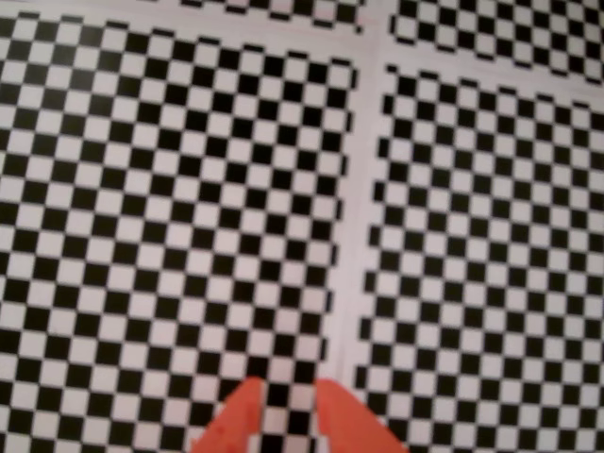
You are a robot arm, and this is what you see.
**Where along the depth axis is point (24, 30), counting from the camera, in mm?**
91

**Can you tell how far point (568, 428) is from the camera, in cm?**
9.8

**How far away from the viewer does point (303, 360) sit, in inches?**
3.7

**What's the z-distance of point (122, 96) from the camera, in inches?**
3.7

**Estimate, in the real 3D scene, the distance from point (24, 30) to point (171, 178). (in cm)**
6.0

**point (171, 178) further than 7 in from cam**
No.

